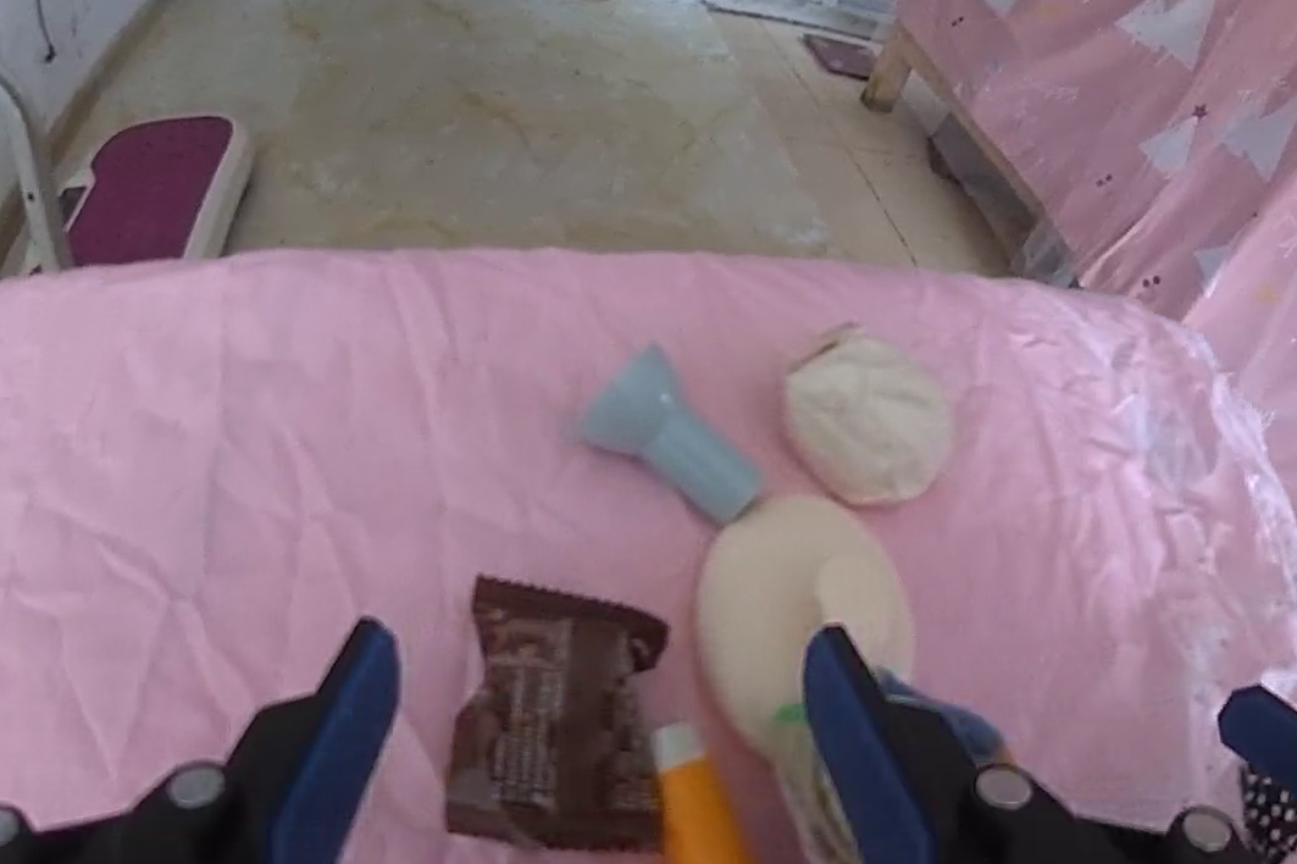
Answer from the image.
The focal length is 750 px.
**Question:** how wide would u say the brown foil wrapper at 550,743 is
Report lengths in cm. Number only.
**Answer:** 3.8

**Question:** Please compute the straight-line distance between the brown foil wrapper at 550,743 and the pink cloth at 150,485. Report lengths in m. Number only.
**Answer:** 0.126

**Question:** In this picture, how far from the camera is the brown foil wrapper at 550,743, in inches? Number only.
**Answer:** 5.8

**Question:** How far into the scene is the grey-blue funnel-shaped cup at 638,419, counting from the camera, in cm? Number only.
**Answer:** 19.2

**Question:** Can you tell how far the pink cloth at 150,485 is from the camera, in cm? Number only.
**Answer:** 17.8

